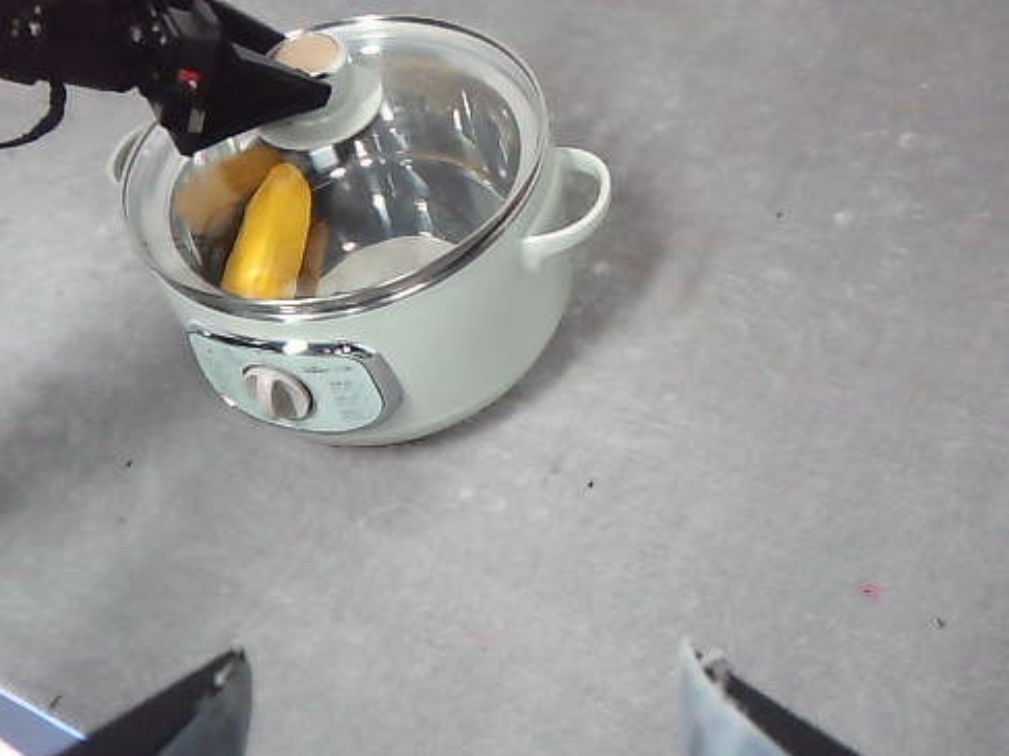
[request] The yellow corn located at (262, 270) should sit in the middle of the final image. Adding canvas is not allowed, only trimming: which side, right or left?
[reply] Right
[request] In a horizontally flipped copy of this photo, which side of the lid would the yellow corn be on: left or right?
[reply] Right
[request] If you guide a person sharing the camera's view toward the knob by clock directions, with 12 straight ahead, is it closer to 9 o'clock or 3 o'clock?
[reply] 9 o'clock
